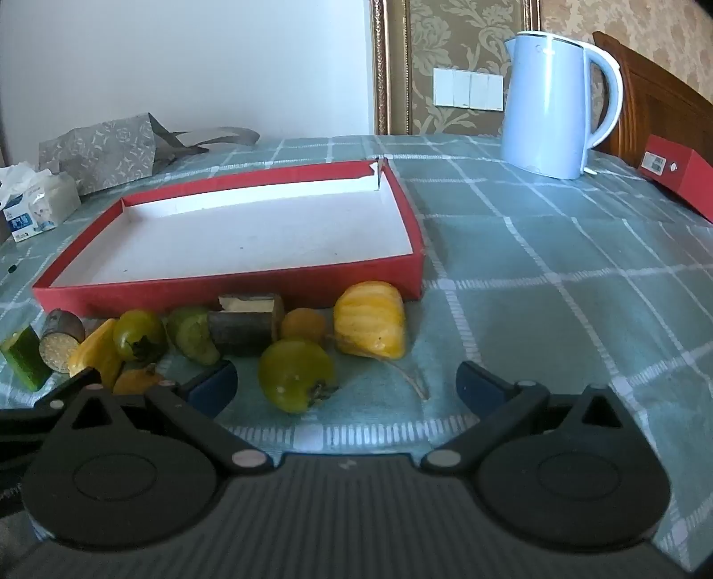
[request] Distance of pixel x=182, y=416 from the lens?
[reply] 0.067 m
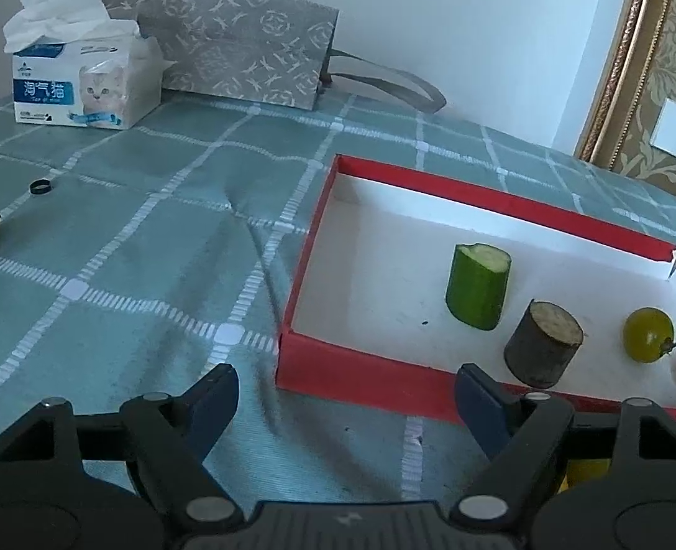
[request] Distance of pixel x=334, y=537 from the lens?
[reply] 0.056 m
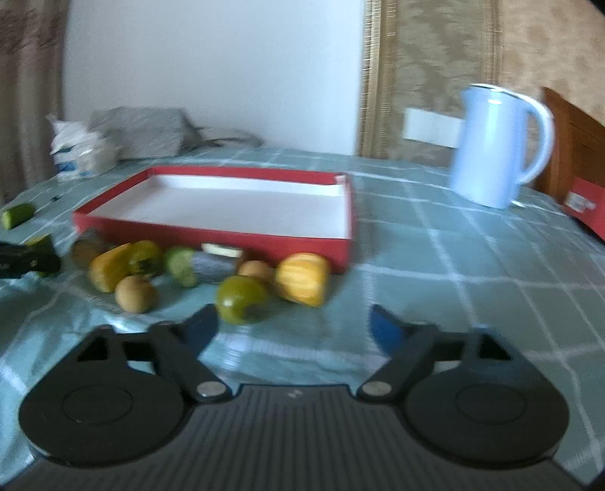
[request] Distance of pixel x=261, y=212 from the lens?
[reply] 0.347 m
